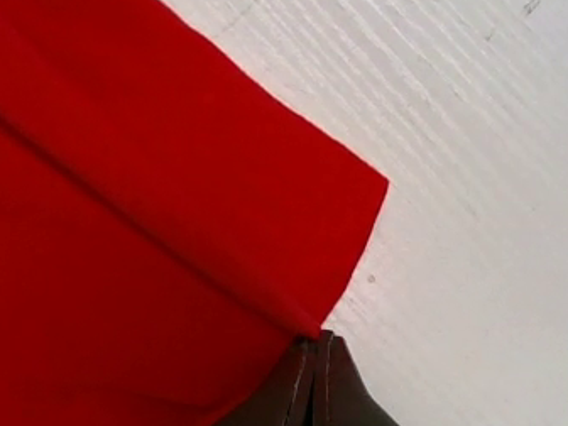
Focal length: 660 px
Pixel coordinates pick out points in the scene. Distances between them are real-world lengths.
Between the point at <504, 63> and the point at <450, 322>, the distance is 84mm.
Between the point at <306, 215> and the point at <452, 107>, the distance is 59mm.
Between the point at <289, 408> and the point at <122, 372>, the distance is 91mm.
